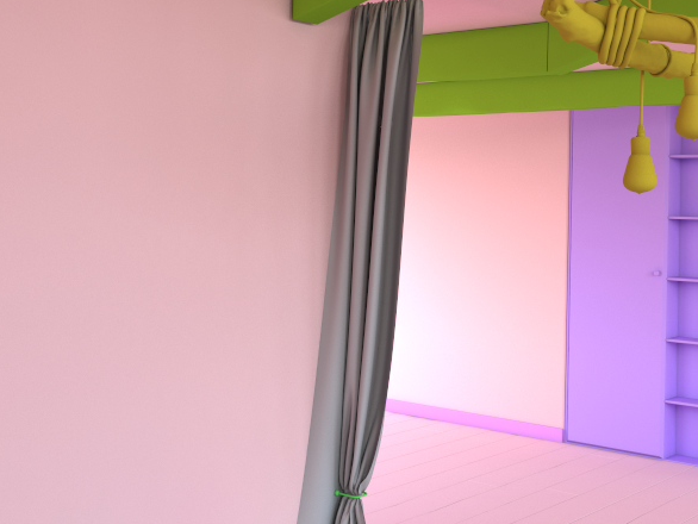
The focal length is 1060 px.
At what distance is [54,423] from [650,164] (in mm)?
2036

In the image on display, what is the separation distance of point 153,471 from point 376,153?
1565 mm

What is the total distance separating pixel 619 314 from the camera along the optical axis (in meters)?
8.46

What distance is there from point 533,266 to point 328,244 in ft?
16.0

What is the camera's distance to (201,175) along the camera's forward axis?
3790mm

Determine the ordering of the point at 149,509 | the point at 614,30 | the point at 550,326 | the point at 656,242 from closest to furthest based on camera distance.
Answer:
the point at 614,30 → the point at 149,509 → the point at 656,242 → the point at 550,326

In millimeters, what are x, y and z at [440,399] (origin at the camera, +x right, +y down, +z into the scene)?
(814, 1229, 9598)

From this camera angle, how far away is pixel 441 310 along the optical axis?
956 cm

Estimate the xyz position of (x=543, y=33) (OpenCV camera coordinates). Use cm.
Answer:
(104, -123, 565)

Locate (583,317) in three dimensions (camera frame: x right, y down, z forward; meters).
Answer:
(1.89, 0.44, 8.66)

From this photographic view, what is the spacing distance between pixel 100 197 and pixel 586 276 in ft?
19.2

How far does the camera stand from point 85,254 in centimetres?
341

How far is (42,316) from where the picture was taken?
330cm

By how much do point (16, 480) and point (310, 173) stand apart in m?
1.67

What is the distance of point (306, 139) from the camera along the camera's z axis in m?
4.22

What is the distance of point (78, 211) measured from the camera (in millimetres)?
3381

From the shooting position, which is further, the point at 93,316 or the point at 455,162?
the point at 455,162

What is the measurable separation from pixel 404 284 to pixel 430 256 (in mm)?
390

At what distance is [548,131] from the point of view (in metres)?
8.81

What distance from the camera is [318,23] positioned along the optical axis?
13.7 ft

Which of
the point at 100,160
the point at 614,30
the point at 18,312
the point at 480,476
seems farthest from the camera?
the point at 480,476

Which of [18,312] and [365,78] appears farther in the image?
[365,78]
